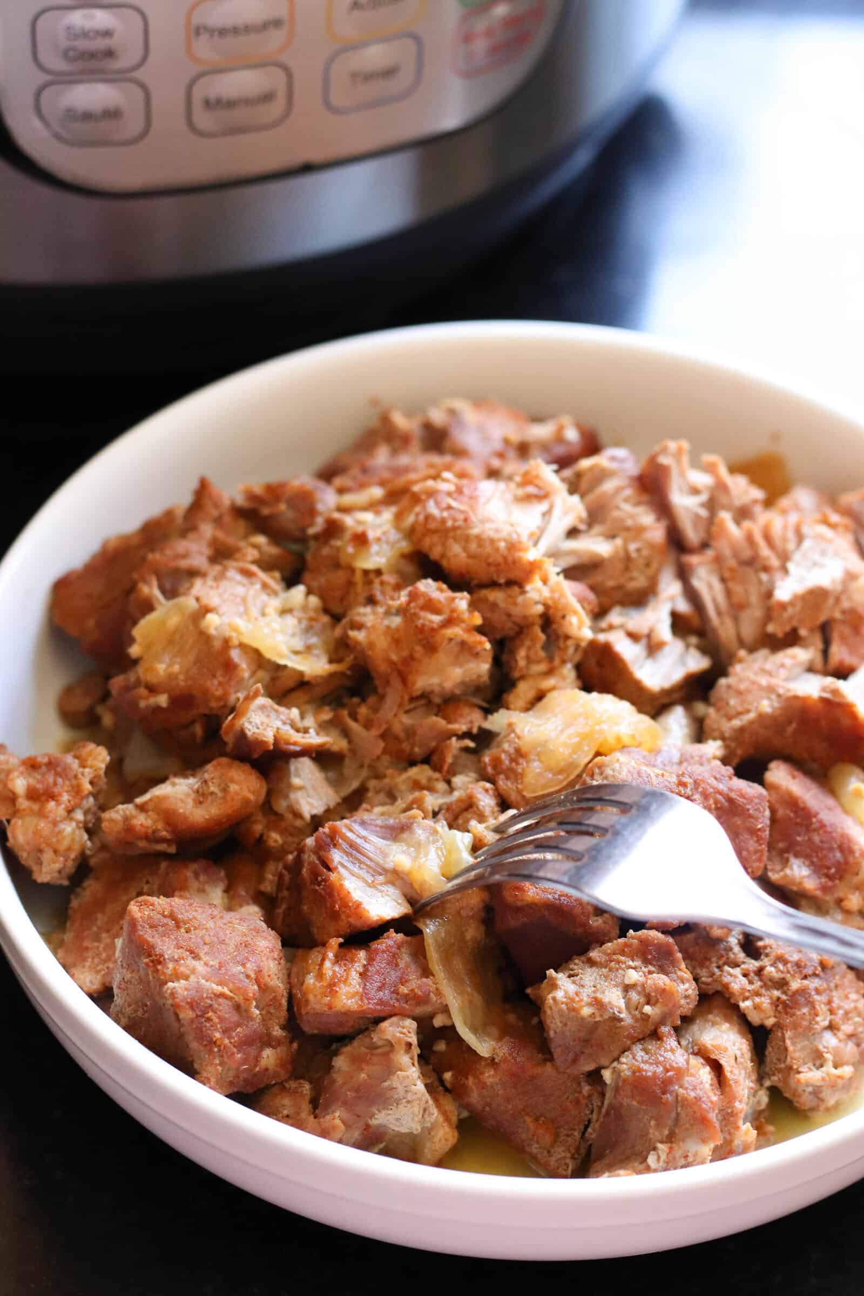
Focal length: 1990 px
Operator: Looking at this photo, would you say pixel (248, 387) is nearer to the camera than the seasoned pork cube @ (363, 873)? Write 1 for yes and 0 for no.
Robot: 0
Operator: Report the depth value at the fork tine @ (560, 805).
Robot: 18.1 in
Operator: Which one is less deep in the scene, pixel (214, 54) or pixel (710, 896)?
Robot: pixel (710, 896)
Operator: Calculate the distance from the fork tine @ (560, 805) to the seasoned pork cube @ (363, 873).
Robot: 2.0 in
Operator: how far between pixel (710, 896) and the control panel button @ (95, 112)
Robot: 10.7 in
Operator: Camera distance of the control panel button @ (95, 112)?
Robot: 21.2 in
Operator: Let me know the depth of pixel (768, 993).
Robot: 18.5 in
